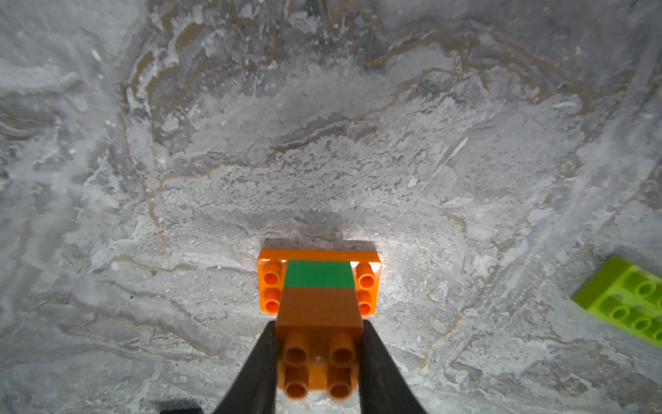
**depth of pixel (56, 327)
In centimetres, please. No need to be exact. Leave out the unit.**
14

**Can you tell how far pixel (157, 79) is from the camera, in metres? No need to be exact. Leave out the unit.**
0.10

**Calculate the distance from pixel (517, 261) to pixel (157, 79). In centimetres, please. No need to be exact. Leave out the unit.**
20

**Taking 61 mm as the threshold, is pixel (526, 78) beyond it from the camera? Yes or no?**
yes

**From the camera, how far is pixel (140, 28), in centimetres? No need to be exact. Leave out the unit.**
9

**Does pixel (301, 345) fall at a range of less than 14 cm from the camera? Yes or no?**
yes

